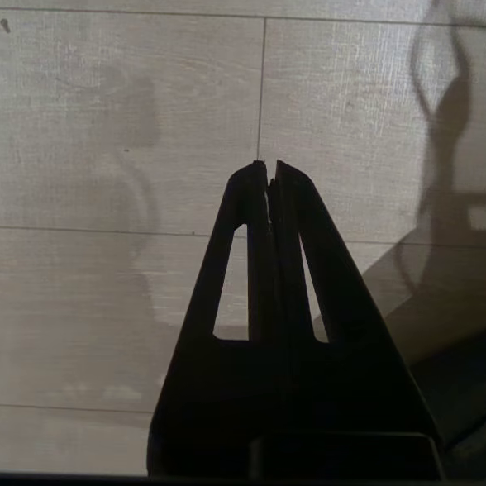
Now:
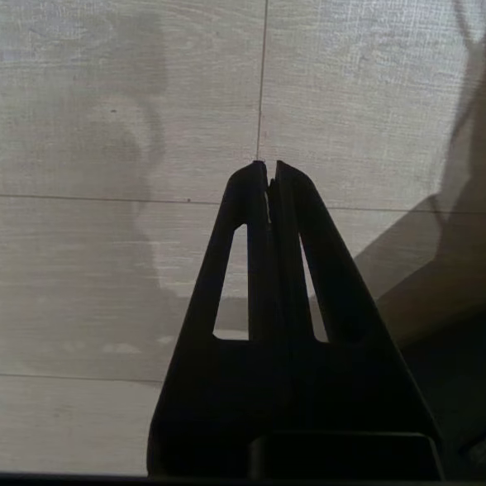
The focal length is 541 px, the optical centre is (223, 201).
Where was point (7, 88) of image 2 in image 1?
[33, 129]
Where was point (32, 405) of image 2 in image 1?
[38, 437]
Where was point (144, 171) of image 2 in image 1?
[152, 205]
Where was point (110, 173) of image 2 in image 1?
[122, 207]
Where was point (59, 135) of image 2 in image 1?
[77, 172]
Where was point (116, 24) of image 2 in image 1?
[131, 74]
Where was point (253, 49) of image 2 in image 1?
[251, 96]
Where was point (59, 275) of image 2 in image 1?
[71, 304]
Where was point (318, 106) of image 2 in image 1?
[310, 146]
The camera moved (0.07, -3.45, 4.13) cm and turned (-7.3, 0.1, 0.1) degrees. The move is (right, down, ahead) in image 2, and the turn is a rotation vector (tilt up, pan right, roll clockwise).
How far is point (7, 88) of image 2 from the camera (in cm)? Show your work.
Match in image 1: (33, 129)
Lens distortion: small
Without the rotation = (33, 129) rotated by (7.3, -0.1, -0.1) degrees = (27, 58)
Disparity in y = 58 - 88 = -30 px
Pixels from centre = 58 - 201 = -143 px
Depth = (focal length * move down - pixels from centre * move ahead) / disparity = (541 * (-3.45) - (-143) * 4.13) / (-30) = (-1866.45 - (-590.59)) / (-30) = -1275.86 / (-30) = 42.5 cm
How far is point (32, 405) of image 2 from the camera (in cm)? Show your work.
Match in image 1: (38, 437)
Lens distortion: small
Without the rotation = (38, 437) rotated by (7.3, -0.1, -0.1) degrees = (46, 359)
Disparity in y = 359 - 405 = -46 px
Pixels from centre = 359 - 201 = 158 px
Depth = (focal length * move down - pixels from centre * move ahead) / disparity = (541 * (-3.45) - 158 * 4.13) / (-46) = (-1866.45 - 652.54) / (-46) = -2518.99 / (-46) = 54.8 cm
